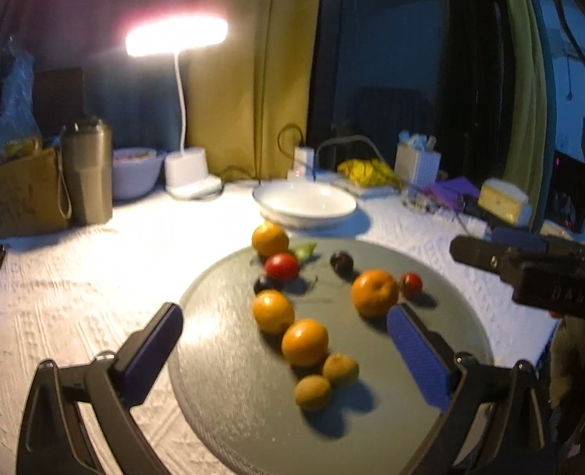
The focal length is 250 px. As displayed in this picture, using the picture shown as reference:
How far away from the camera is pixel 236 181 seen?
0.561 metres

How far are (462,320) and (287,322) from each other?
0.195m

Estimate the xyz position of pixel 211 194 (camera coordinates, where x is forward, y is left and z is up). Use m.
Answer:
(0.466, 0.159, 0.085)

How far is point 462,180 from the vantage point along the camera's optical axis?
0.576 m

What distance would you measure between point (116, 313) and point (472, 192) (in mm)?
752

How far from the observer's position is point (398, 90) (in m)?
0.676

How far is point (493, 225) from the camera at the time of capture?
0.432m

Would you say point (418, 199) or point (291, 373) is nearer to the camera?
point (291, 373)

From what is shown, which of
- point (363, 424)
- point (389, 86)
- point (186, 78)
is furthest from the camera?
point (389, 86)

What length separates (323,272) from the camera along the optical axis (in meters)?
0.278

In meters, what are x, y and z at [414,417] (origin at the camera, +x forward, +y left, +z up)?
(0.128, -0.090, -0.130)

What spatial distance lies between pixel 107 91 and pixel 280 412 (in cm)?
62.5

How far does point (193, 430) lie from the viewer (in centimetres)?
11.2

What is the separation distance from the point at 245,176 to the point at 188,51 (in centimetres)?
32.4

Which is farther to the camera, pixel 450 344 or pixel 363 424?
pixel 450 344

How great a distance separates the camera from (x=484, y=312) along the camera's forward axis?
0.229m

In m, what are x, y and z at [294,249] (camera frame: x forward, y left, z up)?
(0.306, -0.003, -0.014)

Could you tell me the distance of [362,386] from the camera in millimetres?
155

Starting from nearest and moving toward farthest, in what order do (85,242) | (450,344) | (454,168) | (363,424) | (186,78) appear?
1. (363,424)
2. (450,344)
3. (85,242)
4. (186,78)
5. (454,168)

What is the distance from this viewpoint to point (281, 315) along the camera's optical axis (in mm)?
183

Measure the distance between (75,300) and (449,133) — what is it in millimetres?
1368

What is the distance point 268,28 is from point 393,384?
0.604 meters

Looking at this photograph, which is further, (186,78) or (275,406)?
(186,78)
